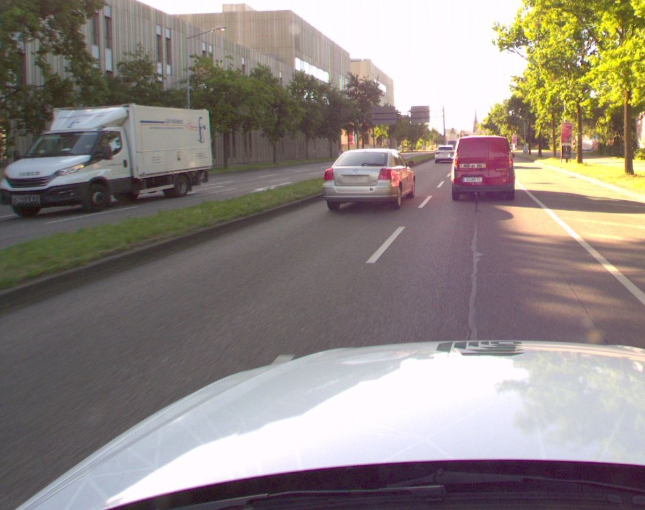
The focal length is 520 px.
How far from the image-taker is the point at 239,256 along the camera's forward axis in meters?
8.00

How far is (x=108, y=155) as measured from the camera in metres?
15.4

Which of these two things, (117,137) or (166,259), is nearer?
(166,259)

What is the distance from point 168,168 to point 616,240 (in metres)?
14.4

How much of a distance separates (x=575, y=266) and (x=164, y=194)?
50.3 feet

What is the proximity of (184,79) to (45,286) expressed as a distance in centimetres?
4852

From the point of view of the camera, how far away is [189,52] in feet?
169

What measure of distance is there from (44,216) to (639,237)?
1416 cm

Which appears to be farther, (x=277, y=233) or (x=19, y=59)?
(x=19, y=59)

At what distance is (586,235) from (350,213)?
5.51 meters

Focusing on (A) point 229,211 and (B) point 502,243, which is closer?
(B) point 502,243

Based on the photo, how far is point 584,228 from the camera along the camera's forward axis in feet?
28.0

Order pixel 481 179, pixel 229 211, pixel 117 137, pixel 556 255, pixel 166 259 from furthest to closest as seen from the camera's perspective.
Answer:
pixel 117 137 > pixel 481 179 > pixel 229 211 > pixel 166 259 > pixel 556 255

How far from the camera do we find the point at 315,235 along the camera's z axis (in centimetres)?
925

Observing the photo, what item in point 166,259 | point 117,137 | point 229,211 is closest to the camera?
point 166,259

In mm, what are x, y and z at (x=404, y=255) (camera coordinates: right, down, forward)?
(1147, 28, 7291)

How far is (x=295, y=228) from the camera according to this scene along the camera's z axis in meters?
10.2

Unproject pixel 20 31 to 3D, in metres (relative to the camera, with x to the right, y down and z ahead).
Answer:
(-10.23, -7.89, 20.75)

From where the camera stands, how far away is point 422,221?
10.4m

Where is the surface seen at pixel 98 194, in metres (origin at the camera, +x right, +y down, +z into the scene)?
(-5.46, -1.71, 15.53)

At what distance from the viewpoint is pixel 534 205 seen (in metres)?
11.9

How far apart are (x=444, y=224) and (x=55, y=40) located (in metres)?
22.5

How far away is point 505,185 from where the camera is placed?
41.8ft
